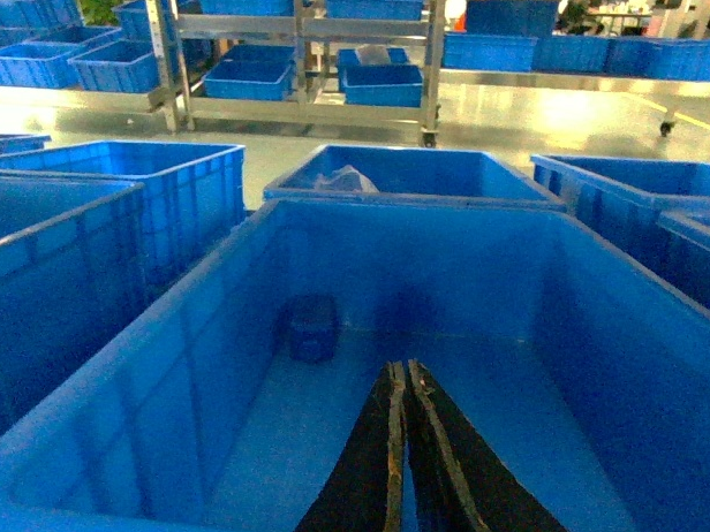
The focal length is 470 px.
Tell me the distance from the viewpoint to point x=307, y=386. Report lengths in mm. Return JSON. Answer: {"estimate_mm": 457}
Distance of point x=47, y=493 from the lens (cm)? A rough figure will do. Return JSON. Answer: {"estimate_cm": 16}
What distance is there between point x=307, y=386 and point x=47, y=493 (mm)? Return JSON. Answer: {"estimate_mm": 307}
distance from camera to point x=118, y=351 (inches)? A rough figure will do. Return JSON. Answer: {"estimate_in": 8}
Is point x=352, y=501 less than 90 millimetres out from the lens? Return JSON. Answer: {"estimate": true}
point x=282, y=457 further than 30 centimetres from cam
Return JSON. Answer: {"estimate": true}
